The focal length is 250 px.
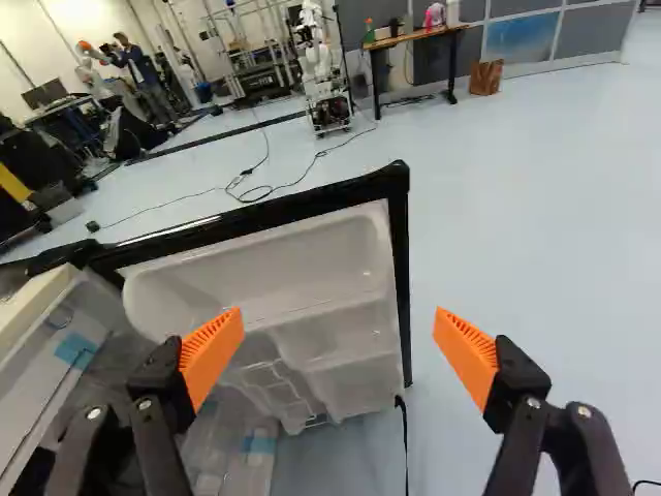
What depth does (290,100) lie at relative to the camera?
16.070ft

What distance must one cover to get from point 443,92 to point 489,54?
0.608 metres

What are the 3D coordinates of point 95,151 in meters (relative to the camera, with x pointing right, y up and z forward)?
(-4.593, 1.991, 4.499)

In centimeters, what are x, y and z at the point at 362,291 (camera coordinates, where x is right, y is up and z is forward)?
(3.5, -5.7, 41.1)

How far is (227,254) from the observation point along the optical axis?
36.2 centimetres

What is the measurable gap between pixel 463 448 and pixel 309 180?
6.791ft

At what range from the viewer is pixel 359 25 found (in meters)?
2.864

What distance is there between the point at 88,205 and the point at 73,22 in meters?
4.517

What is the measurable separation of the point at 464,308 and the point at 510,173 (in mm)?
1210

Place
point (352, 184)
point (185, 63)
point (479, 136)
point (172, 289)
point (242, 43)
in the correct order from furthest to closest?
point (185, 63)
point (242, 43)
point (479, 136)
point (172, 289)
point (352, 184)

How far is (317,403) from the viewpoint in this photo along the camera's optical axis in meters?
0.673

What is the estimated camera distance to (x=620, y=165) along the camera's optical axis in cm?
152.2

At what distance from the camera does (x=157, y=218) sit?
7.633 feet

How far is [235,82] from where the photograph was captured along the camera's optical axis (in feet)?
16.349

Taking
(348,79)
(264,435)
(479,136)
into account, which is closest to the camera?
(264,435)

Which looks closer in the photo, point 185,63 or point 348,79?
point 348,79

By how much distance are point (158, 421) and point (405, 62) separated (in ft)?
12.926

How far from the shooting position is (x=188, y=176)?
118.43 inches

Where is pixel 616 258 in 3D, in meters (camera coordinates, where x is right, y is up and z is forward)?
(1.239, -0.005, 1.080)

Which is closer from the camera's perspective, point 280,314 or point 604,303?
point 280,314

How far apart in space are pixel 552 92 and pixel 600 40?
1.182 metres

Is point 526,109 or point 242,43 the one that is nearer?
point 526,109

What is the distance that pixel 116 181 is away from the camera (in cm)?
350.1
